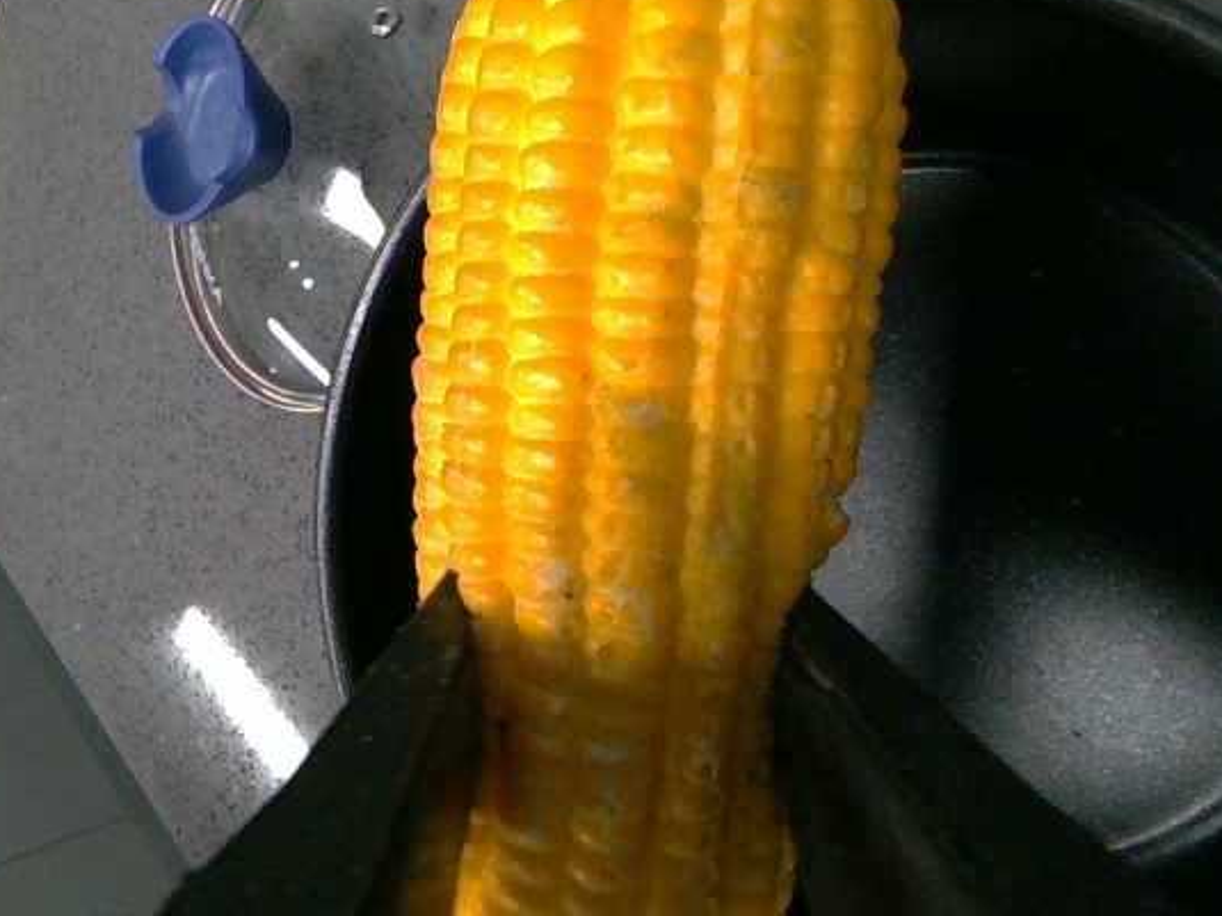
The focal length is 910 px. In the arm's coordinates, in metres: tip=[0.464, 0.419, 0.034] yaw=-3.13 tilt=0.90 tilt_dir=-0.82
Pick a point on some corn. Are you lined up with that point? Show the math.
Corn: at (663, 202)
Going straight down, the gripper lands at: (591, 583)
Error right in the picture ≈ 0.017 m
Error up in the picture ≈ 0.037 m
Picture right, in the arm's axes = (cos(yaw), sin(yaw)) = (cos(-3.13), sin(-3.13)) = (-1.000, -0.012)
Picture up, in the arm's axes = (-sin(yaw), cos(yaw)) = (0.012, -1.000)
Move = error right * picture right + error up * picture up = 0.017 * (-1.000, -0.012) + 0.037 * (0.012, -1.000) = (-0.017, -0.037) m
Target = tip + move = (0.464, 0.419) + (-0.017, -0.037) = (0.447, 0.382) m
Length of the move = sqrt((-0.017)^2 + (-0.037)^2) = 0.041 m
Lined up (within 0.02 m)? 0.041 >= 0.02, so no
